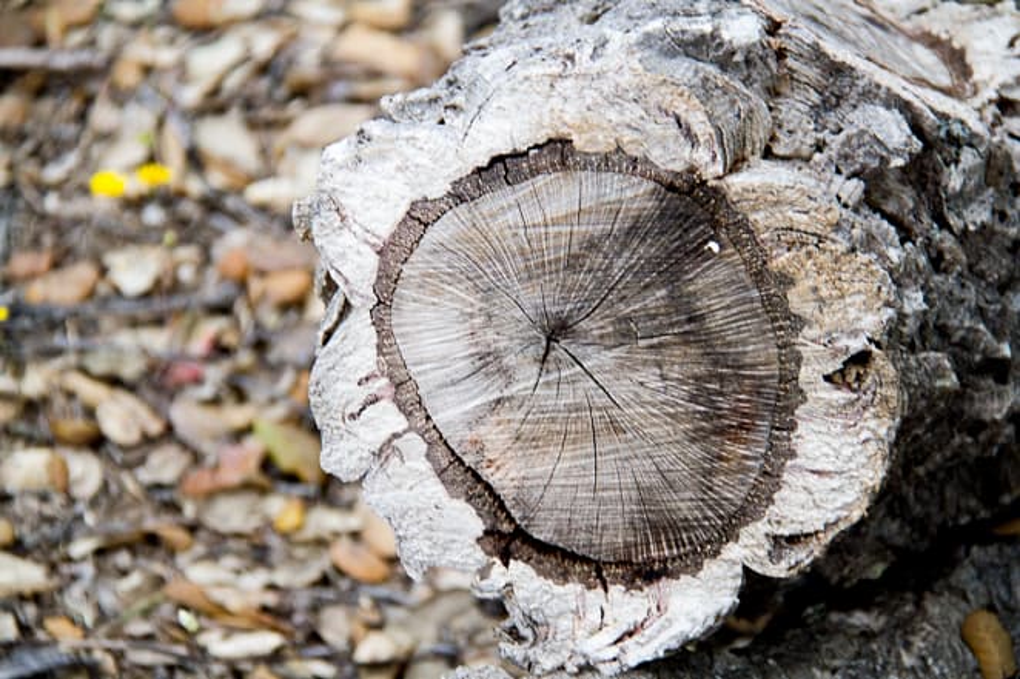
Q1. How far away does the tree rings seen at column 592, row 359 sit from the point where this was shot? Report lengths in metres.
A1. Its depth is about 0.66 m.

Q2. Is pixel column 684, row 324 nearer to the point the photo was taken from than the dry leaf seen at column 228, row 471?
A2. yes

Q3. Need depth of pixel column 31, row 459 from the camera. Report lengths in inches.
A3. Somewhere near 36 in.

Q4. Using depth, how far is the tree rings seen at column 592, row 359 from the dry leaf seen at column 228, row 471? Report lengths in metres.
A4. Somewhere around 0.30 m.

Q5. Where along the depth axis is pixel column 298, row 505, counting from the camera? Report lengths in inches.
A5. About 35 in from the camera.

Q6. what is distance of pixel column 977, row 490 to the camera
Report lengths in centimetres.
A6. The camera is 78 cm from pixel column 977, row 490.

